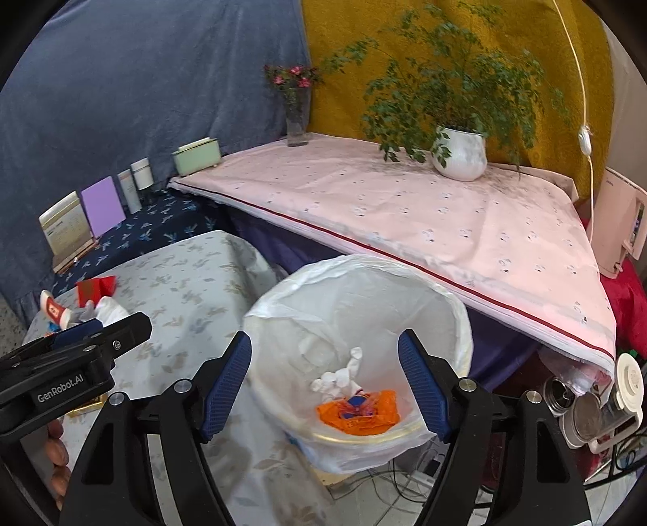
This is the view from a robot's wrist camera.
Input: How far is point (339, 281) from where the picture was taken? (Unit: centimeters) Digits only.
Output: 35.4
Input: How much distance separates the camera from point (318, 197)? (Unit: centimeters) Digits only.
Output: 46.1
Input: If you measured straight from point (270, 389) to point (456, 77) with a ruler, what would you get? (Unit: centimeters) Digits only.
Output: 70.2
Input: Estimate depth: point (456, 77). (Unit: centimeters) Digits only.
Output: 39.8
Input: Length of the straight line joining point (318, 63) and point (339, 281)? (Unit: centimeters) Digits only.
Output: 103.2
